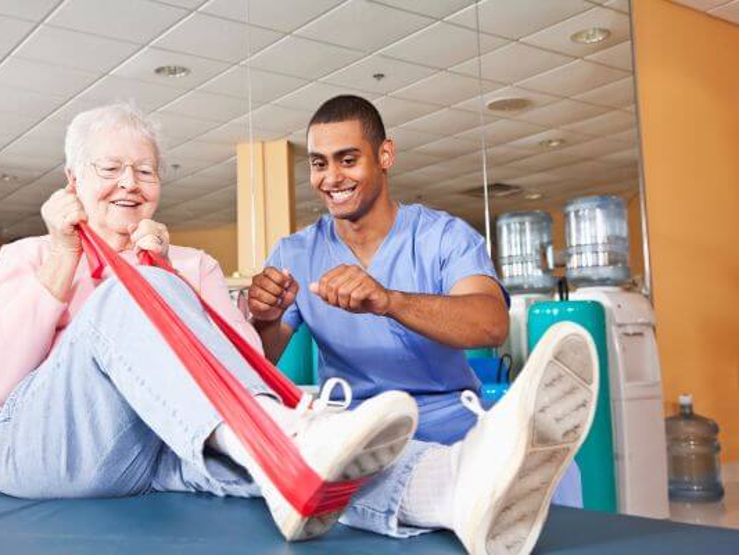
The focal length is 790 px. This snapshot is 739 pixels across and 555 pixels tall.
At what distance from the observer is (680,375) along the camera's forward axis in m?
4.44

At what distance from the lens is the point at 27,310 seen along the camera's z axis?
137 centimetres

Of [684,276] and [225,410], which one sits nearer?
[225,410]

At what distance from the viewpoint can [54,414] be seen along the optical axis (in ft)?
4.22

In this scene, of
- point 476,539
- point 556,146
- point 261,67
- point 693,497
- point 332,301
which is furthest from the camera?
point 556,146

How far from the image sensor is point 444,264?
186cm

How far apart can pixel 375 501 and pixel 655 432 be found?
108 inches

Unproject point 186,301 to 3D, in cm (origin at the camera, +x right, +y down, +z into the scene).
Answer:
(-29, 4, 124)

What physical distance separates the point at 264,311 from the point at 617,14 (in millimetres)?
3567

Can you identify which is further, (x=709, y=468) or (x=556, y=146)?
(x=556, y=146)

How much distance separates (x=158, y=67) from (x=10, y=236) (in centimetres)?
721

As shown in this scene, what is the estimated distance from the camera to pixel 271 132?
6086 millimetres

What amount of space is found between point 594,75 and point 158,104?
9.75ft

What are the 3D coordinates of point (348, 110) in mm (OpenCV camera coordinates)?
(-52, -420, 1993)

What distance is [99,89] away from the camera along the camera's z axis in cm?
520

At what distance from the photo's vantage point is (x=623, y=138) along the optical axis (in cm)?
488

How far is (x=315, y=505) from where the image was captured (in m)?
1.03

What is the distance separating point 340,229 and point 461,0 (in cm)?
270

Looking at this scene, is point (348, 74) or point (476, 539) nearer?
point (476, 539)

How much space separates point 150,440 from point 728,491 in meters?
3.75

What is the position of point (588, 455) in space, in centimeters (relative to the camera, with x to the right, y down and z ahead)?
(93, 75, 336)

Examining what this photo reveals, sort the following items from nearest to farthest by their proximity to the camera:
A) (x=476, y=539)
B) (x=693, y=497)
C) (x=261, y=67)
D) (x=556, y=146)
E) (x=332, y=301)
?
(x=476, y=539), (x=332, y=301), (x=693, y=497), (x=261, y=67), (x=556, y=146)

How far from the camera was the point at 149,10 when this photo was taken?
4.12m
